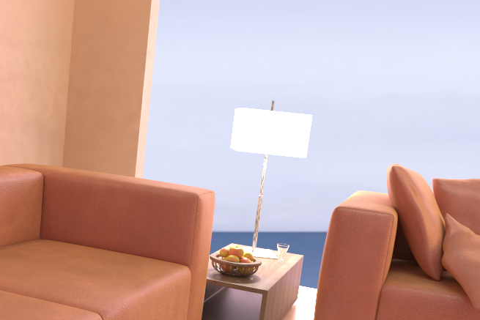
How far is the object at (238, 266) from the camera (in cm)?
295.0
